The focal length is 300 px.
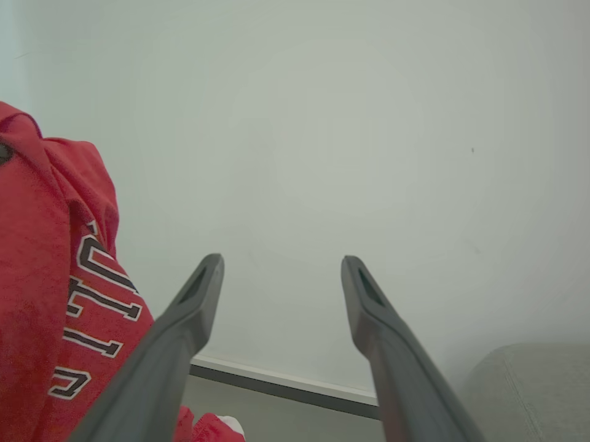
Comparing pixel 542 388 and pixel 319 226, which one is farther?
pixel 319 226

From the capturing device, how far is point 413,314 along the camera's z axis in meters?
0.585

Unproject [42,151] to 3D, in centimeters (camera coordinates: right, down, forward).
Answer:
(-16.6, -4.6, 19.1)

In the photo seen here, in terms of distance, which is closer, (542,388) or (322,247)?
(542,388)

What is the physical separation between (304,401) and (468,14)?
823mm

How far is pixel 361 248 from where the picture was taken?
0.584m

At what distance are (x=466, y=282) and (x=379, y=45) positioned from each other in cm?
43.5

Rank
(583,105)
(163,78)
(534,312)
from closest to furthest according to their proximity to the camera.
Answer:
(583,105)
(534,312)
(163,78)

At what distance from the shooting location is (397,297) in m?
0.586

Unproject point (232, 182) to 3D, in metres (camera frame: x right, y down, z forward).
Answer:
(-0.134, -0.081, 0.633)

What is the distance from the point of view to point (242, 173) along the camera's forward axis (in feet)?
2.039

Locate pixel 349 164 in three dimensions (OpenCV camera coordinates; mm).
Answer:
(98, -103, 557)

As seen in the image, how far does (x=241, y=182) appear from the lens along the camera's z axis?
62.7 centimetres

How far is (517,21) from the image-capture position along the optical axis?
0.442 m

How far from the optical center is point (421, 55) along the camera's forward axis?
0.488 metres

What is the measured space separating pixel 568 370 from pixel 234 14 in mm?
730

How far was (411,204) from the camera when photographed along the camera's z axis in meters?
0.541

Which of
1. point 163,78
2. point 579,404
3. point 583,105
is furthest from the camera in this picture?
point 163,78

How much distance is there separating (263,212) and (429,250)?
0.331 meters

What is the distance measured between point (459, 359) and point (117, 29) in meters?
0.976

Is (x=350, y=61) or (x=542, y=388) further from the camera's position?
(x=350, y=61)

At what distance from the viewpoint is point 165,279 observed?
0.751 m

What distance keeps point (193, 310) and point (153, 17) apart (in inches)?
28.14
